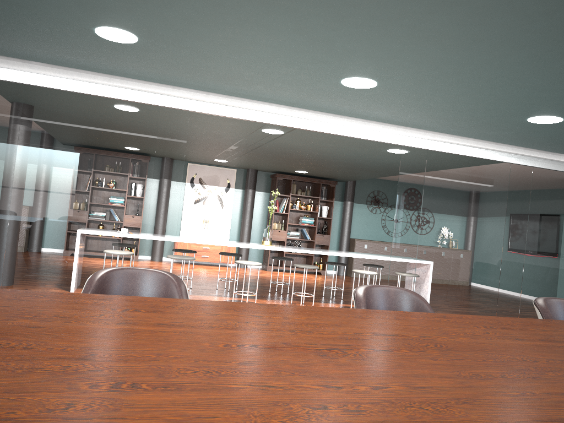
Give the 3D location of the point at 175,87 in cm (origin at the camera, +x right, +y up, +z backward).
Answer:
(-87, 102, -400)

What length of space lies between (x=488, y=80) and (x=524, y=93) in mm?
376

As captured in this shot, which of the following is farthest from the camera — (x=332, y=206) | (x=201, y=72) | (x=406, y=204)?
(x=332, y=206)

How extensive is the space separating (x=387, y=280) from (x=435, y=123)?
6793mm

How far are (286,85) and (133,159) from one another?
4.60 feet

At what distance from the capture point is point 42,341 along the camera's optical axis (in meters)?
1.10

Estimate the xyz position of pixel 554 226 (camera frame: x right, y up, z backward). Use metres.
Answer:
(2.90, -0.16, -5.20)

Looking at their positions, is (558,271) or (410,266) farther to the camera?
(558,271)

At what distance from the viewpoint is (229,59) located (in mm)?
3135

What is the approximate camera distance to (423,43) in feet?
8.34

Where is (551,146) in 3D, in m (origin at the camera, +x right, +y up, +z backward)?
(2.61, 0.63, -4.74)

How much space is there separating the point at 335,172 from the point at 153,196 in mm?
5442

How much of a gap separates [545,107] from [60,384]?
361 cm

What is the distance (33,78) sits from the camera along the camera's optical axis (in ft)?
12.4

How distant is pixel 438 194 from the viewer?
4.80 metres

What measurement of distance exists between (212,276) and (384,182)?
16.3ft

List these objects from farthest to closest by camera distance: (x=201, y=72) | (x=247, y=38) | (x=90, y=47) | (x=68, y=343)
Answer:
(x=201, y=72) > (x=90, y=47) > (x=247, y=38) > (x=68, y=343)

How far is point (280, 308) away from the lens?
1.83 metres

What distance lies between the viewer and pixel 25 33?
10.0 feet

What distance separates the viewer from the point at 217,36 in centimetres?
275

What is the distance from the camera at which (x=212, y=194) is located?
999 centimetres

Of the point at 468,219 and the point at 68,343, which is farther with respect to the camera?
the point at 468,219

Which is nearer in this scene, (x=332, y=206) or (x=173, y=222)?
(x=173, y=222)
